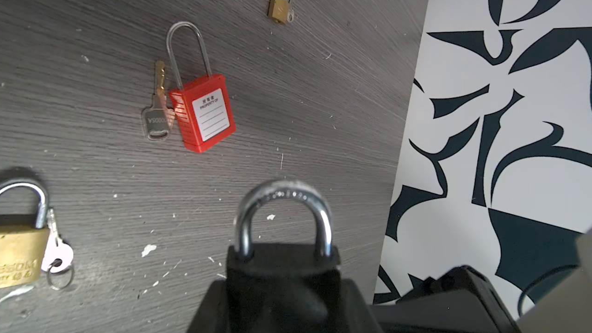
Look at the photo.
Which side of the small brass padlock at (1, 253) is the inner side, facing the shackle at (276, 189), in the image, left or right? right
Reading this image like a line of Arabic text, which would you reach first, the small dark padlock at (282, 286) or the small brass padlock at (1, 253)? the small dark padlock
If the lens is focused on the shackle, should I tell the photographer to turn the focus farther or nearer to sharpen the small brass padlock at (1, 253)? farther
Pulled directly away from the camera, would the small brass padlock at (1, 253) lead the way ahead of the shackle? yes
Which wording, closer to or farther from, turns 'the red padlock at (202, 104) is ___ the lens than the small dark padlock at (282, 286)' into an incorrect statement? closer to
